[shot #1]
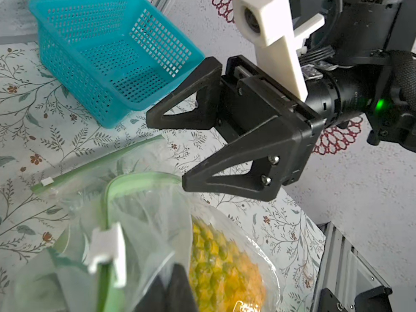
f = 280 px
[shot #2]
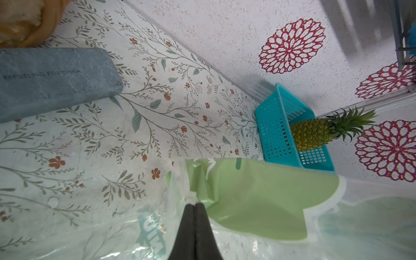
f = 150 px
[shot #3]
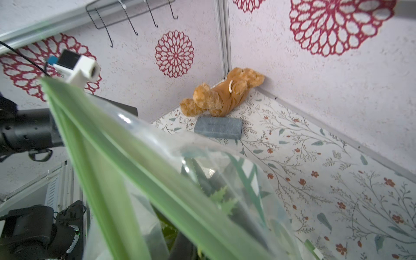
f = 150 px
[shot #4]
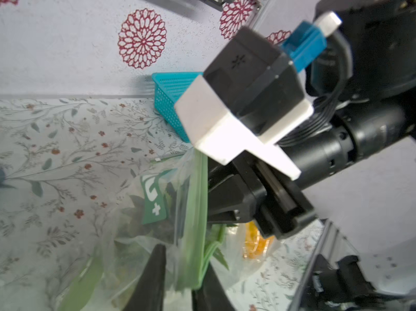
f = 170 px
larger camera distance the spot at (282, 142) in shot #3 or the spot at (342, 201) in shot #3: The spot at (282, 142) in shot #3
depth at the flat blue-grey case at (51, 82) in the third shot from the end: 17.6 centimeters
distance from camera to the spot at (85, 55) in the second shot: 20.9 centimeters
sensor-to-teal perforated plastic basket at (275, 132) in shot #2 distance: 44.6 centimeters
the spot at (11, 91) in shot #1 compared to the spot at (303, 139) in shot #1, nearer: The spot at (303, 139) in shot #1
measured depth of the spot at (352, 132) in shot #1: 71.0 centimeters
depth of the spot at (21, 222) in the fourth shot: 25.2 centimeters
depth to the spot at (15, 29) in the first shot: 49.6 centimeters
